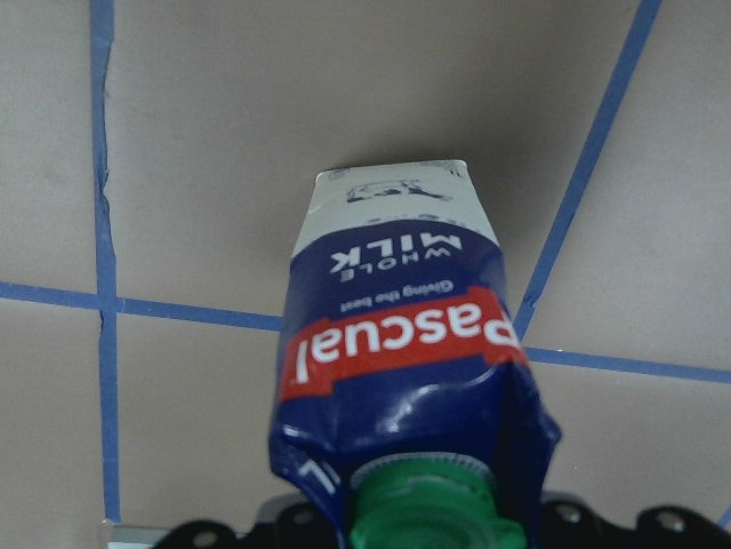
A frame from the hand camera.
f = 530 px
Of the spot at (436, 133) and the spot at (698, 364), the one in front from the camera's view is the spot at (436, 133).
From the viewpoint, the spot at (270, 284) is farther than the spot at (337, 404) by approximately 18 centimeters.
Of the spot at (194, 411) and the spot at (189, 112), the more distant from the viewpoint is the spot at (194, 411).
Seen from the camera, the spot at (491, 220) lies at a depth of 29 centimeters.
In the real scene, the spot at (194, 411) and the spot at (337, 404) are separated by 25 centimeters, point to point.
